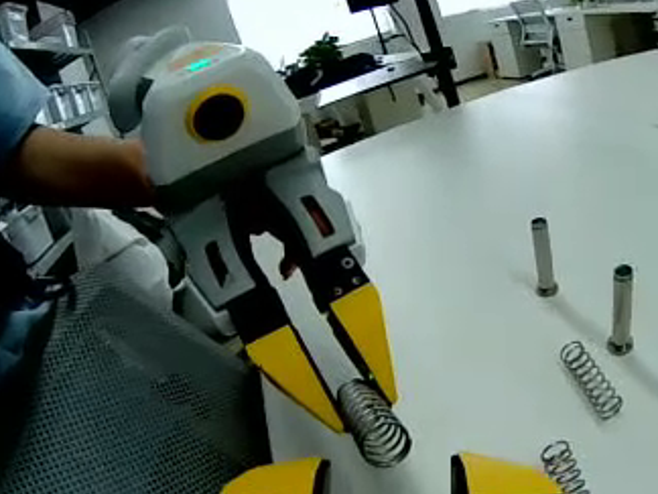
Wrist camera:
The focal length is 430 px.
* **depth at the point at (488,9) (centimeters):** 412.8
* **direct distance the point at (429,9)–the held spring at (370,427) (centimeters):** 108.7
* **the point at (443,330) distance from lens (centimeters):** 29.3
* **which nearer the point at (307,82) or the held spring at (370,427):** held spring at (370,427)
* **the point at (429,9) observed depth (centimeters):** 95.7
* **camera-to-point at (610,216) distance (centimeters):** 32.4
